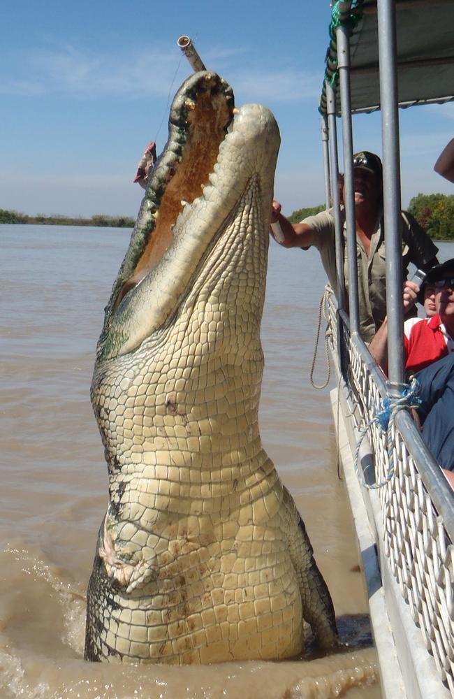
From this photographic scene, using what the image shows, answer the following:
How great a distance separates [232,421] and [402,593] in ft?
2.06

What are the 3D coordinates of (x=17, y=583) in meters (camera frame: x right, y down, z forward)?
(-0.95, 1.06, 3.13)

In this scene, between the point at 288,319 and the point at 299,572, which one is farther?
the point at 288,319

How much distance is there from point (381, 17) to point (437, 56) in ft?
7.40

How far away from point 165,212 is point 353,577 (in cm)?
210

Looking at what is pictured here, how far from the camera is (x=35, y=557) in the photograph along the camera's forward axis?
3.41 meters

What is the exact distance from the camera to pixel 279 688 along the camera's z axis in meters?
2.00

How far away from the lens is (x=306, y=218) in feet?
14.4

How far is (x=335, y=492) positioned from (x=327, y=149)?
8.64ft

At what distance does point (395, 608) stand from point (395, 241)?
38.6 inches

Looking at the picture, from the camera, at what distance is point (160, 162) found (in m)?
2.02

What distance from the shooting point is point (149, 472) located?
76.0 inches

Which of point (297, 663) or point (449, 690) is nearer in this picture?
point (449, 690)

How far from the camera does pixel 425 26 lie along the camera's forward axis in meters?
3.26

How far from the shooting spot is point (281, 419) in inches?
240

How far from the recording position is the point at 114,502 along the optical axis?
6.55ft

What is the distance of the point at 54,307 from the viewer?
1205cm

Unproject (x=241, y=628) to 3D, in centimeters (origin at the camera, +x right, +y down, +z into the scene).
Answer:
(4, 81, 201)

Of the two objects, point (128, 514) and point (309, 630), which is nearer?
point (128, 514)

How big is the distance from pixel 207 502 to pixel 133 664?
540 millimetres

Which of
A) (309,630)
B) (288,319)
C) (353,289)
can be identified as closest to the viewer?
(309,630)

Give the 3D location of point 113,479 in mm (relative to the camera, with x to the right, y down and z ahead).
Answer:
(-334, 383, 2031)

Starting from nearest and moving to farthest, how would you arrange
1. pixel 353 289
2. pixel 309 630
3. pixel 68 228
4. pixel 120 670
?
1. pixel 120 670
2. pixel 309 630
3. pixel 353 289
4. pixel 68 228
